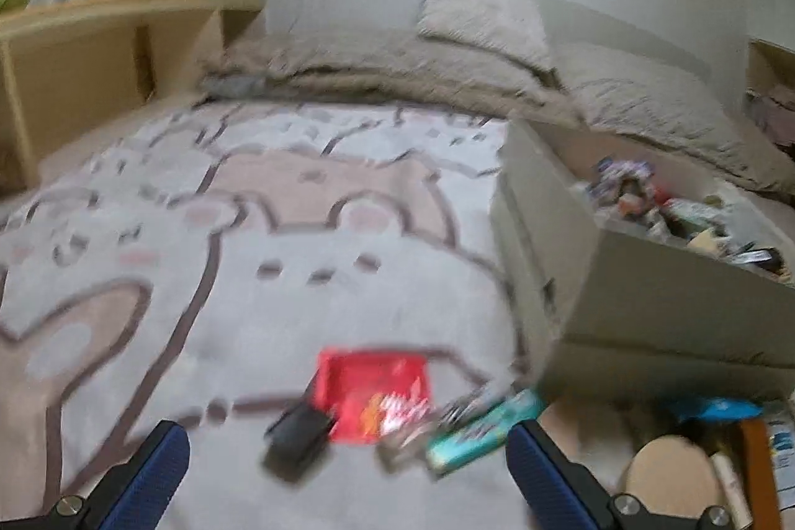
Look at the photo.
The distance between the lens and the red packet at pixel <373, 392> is 20.8 cm.
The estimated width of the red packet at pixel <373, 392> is 6.5 cm.
